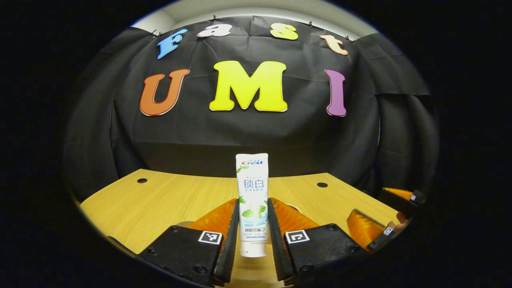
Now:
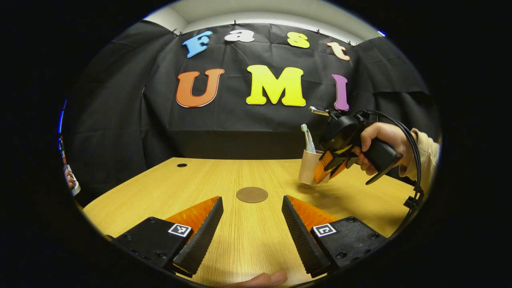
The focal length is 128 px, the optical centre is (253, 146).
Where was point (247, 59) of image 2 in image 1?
[216, 55]
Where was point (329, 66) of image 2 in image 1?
[321, 61]
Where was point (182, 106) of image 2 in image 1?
[144, 114]
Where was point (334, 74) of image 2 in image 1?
[328, 69]
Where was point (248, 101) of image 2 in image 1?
[211, 106]
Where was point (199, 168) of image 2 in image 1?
[157, 184]
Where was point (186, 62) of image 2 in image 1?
[155, 64]
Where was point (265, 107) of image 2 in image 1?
[232, 114]
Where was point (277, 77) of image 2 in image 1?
[249, 75]
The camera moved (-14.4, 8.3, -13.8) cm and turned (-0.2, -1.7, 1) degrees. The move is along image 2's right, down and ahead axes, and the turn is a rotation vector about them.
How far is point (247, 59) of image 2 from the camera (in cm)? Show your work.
Same point in image 1: (216, 55)
Lens distortion: too large to triangulate
Depth ≈ 62.4 cm
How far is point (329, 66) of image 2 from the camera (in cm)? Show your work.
Same point in image 1: (321, 61)
Lens distortion: too large to triangulate
Depth ≈ 63.2 cm
